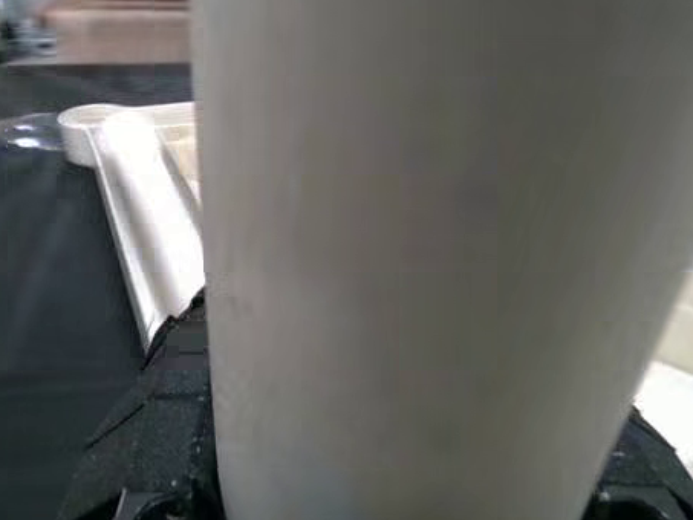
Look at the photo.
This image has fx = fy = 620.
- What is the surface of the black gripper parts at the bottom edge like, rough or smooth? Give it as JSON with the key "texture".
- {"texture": "rough"}
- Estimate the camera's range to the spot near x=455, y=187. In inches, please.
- About 1.8 inches.
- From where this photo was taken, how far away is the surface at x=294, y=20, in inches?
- The surface at x=294, y=20 sits about 1.8 inches away.
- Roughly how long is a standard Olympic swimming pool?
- An Olympic swimming pool is 50 metres long.
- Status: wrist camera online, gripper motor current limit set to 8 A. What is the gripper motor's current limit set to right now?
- The gripper motor current limit is set to 8 A.
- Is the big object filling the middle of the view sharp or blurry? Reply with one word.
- Blurry
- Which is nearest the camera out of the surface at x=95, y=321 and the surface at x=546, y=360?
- That's the surface at x=546, y=360.
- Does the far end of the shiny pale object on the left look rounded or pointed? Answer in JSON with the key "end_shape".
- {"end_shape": "rounded"}
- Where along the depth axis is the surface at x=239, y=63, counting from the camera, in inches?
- About 1.9 inches.
